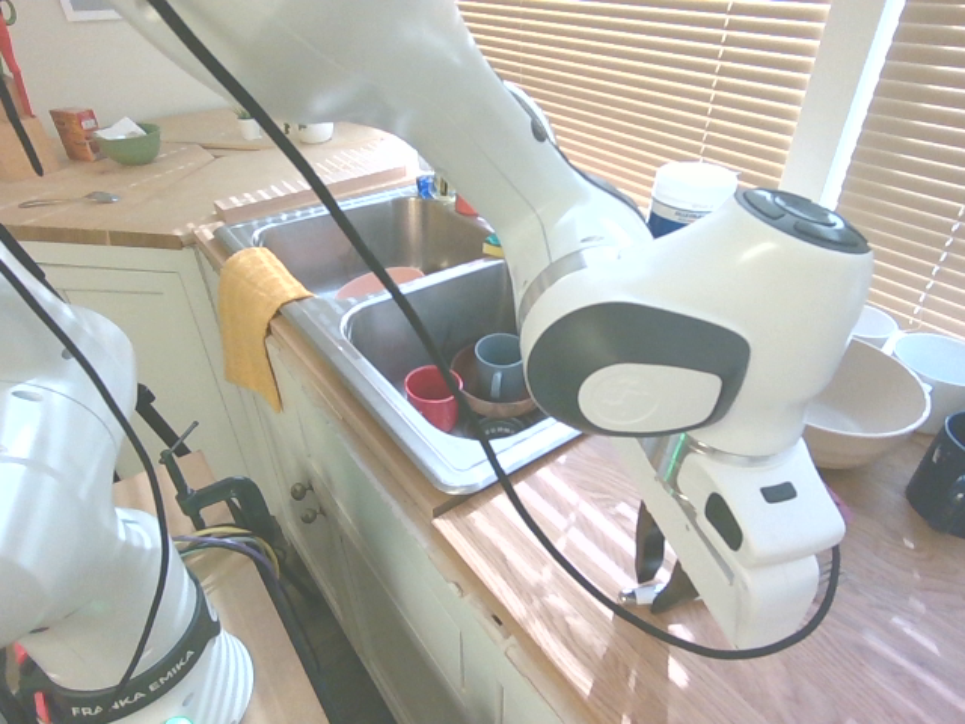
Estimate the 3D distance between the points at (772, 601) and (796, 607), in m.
0.02
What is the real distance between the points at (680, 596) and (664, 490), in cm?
8.1
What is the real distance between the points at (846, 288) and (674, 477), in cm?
14.9
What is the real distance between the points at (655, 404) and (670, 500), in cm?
15.6
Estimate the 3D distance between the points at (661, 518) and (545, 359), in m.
0.21
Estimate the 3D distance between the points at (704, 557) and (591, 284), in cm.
21.2
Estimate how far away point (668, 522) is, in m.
0.43
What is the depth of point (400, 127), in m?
0.31
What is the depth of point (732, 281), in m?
0.28
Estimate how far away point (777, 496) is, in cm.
33.4
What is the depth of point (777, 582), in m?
0.33
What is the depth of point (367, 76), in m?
0.23
